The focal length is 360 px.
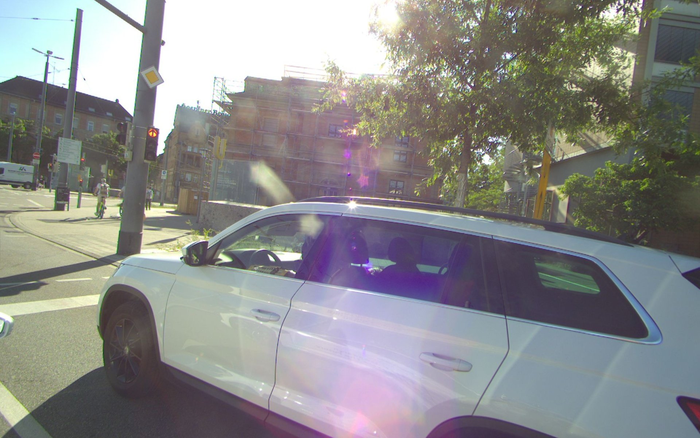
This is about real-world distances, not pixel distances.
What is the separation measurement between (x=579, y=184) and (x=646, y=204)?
12.7 feet

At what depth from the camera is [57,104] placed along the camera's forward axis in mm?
71142

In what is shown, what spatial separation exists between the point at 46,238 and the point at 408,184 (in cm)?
2709

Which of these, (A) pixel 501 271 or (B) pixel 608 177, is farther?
(B) pixel 608 177

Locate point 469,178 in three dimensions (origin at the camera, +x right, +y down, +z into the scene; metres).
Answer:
(1.56, -0.65, 4.79)

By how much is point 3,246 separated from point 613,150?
11.9 m

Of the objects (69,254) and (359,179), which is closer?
(69,254)

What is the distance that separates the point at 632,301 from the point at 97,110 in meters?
96.6

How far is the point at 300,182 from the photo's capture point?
103 ft

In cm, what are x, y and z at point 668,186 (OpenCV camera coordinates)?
(1493, -191, 1697)

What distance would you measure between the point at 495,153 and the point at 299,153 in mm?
28605

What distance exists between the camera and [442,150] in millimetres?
5629

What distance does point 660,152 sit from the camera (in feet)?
10.9

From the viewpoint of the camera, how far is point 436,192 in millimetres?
33066

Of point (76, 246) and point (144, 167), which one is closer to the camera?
point (144, 167)

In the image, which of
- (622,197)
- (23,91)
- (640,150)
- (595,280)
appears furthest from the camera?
(23,91)

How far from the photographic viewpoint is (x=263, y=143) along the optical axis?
110ft

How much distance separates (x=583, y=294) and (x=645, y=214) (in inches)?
802

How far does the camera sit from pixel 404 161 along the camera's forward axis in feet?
109

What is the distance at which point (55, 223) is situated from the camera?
46.7 feet

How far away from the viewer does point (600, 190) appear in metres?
20.2

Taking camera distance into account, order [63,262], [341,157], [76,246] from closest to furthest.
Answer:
1. [63,262]
2. [76,246]
3. [341,157]

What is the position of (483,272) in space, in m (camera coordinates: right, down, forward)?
(0.62, 0.20, 1.69)
